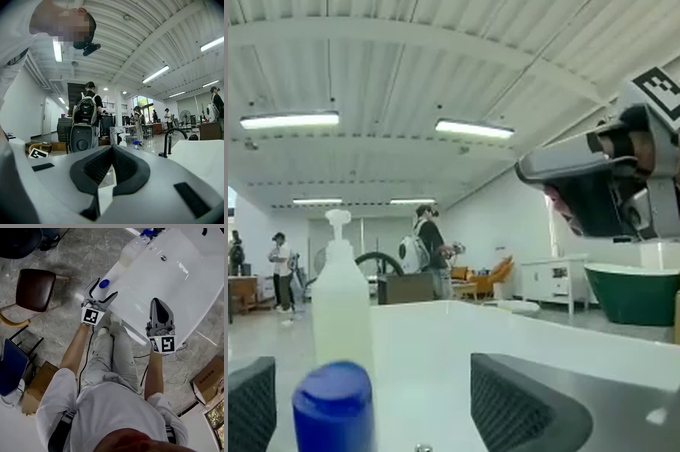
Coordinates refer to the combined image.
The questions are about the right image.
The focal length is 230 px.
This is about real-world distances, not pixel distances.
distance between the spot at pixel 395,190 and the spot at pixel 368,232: 3.7 feet.
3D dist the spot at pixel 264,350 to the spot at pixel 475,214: 17.2 feet.
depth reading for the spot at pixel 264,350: 5.0 feet.
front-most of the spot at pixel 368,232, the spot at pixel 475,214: The spot at pixel 368,232.
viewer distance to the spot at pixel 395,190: 16.4 feet.
